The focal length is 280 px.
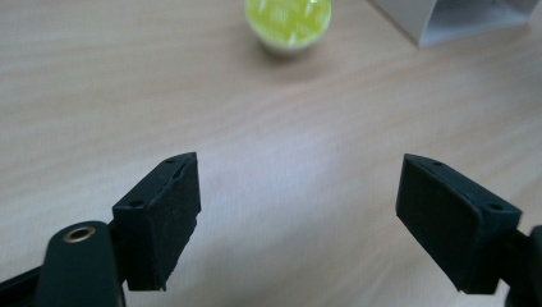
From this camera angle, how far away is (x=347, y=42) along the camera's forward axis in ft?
0.696

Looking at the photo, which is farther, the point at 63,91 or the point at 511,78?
the point at 511,78

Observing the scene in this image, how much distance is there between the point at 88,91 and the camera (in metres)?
0.161

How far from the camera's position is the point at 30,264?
110 millimetres

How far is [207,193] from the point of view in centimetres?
13.4

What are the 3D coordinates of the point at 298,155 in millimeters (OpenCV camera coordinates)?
(15, 1, 152)

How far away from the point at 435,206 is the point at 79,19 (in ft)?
0.798

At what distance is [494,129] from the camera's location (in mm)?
177

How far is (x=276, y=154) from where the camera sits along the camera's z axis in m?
0.151

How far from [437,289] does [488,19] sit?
0.835 ft

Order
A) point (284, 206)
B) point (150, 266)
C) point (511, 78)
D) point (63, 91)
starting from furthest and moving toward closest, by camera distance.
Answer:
1. point (511, 78)
2. point (63, 91)
3. point (284, 206)
4. point (150, 266)

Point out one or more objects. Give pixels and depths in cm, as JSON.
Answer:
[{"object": "pod", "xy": [288, 22], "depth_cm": 16.6}]

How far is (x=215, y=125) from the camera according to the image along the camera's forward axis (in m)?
0.157

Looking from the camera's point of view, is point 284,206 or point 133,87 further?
point 133,87

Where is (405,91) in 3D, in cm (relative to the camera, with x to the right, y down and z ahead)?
(9.2, -4.3, 18.9)

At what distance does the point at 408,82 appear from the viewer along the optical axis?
194 mm

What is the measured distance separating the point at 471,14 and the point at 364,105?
0.173 m

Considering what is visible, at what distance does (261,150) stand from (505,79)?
198 millimetres
